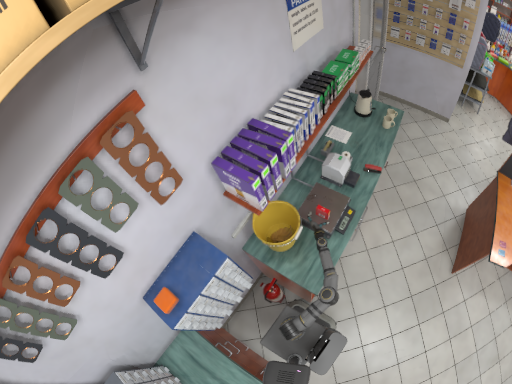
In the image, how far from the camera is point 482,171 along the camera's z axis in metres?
2.28

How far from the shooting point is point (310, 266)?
4.778 feet

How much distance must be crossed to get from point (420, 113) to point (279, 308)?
134.12 inches

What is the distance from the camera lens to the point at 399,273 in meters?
2.02

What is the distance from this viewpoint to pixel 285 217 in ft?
5.17

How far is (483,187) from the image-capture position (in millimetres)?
2170

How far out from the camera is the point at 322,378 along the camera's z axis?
1.67 meters

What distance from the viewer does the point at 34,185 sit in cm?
42.7

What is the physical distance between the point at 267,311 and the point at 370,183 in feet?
4.92

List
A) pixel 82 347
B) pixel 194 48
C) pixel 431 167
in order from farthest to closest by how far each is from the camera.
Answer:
pixel 431 167
pixel 82 347
pixel 194 48

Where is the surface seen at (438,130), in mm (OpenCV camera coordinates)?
(2697, -909, 2765)

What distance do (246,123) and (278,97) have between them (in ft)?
0.89

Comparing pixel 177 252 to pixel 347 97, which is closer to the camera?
pixel 177 252

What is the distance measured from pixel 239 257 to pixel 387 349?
167.1 cm

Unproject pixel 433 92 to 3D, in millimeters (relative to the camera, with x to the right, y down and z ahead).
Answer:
(2586, -1450, 2630)

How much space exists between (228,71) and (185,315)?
99.5 cm

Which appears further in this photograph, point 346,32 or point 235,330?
point 235,330

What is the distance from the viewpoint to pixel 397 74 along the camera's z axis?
283.8 centimetres

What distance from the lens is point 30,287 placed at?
43.9 centimetres

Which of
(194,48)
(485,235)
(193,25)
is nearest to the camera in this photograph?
(193,25)

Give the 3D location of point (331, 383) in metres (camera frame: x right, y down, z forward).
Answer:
(0.686, 1.741, 1.627)

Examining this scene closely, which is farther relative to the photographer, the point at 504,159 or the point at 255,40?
the point at 504,159

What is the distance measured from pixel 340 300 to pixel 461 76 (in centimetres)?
323.0
